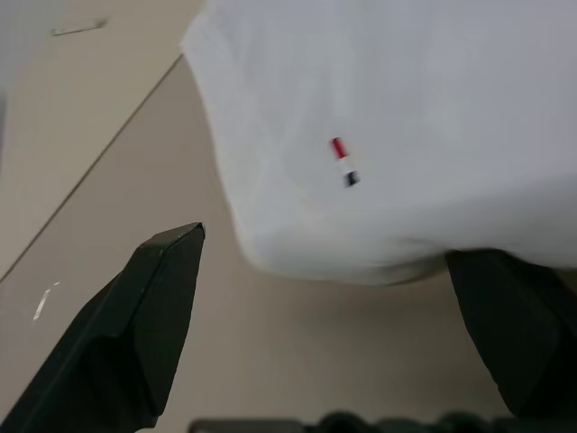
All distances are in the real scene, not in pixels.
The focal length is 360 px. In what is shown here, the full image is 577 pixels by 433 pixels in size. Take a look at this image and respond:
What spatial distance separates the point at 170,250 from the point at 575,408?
8.1 centimetres

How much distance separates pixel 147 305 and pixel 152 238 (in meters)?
0.025

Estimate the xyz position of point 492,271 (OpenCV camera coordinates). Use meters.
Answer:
(0.043, 0.011, 0.074)

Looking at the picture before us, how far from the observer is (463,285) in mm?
82

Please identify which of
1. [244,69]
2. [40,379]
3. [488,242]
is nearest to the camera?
[40,379]

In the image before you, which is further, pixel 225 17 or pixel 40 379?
pixel 225 17

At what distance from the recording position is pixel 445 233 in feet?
0.266

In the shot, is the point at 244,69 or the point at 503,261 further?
the point at 244,69

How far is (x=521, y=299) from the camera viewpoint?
6.6cm

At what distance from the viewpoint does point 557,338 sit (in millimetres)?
59

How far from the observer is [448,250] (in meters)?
0.083

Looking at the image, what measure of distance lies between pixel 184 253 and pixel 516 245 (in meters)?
0.073

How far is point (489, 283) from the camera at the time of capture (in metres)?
0.075

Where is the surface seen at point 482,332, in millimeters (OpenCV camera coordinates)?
(43, 26, 78)

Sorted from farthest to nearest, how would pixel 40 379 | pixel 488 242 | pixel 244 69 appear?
pixel 244 69 > pixel 488 242 > pixel 40 379

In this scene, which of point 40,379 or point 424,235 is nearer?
point 40,379

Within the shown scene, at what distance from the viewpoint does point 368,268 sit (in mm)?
88

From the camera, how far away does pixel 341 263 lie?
0.092 meters

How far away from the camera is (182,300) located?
0.272 feet

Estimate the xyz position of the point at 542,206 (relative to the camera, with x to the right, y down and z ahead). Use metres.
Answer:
(0.048, -0.002, 0.066)

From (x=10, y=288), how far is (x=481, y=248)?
346mm

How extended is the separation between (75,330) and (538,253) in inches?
3.48
